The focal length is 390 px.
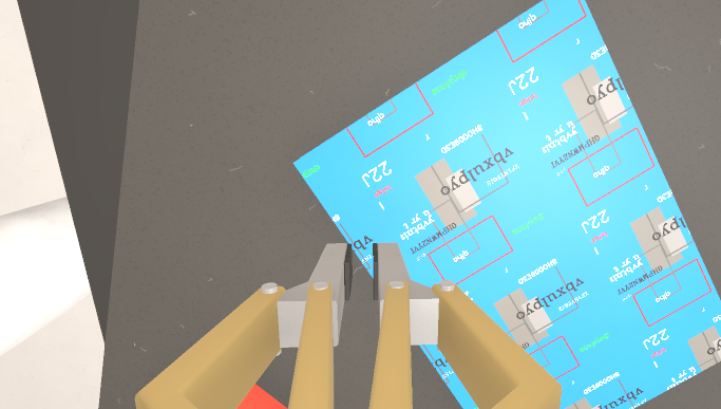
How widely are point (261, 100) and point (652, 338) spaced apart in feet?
0.823

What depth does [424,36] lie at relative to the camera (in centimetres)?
19.7

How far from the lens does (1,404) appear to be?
114.3cm

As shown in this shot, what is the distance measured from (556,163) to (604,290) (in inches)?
3.02

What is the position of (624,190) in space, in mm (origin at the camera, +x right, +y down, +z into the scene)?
(135, -7, 193)

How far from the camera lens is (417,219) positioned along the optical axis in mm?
197

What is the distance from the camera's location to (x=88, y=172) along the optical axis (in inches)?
8.49

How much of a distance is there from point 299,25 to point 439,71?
0.074m

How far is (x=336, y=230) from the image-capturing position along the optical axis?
0.221m

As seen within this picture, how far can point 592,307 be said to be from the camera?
8.19 inches

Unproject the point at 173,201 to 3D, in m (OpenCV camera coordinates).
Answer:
(-0.099, -0.002, 0.218)

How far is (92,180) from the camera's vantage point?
21.6 centimetres

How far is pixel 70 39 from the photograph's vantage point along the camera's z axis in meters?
0.200
